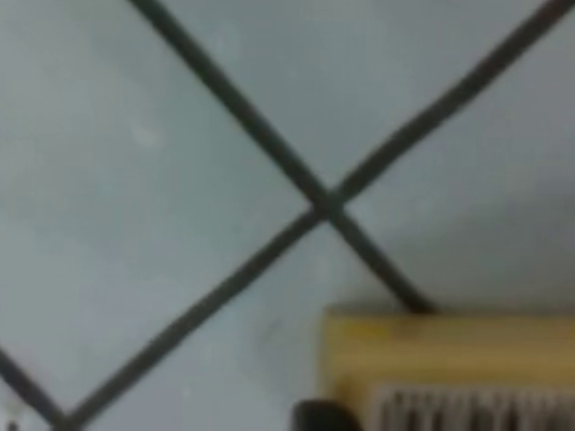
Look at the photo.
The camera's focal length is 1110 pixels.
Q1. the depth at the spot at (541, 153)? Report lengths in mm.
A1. 138 mm

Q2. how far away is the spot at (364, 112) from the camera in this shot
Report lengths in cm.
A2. 13.4 cm

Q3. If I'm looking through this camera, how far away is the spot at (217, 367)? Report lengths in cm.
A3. 14.1 cm

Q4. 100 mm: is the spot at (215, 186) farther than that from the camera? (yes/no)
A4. Yes

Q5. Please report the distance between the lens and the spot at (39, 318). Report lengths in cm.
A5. 13.5 cm

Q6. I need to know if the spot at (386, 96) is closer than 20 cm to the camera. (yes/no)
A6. Yes

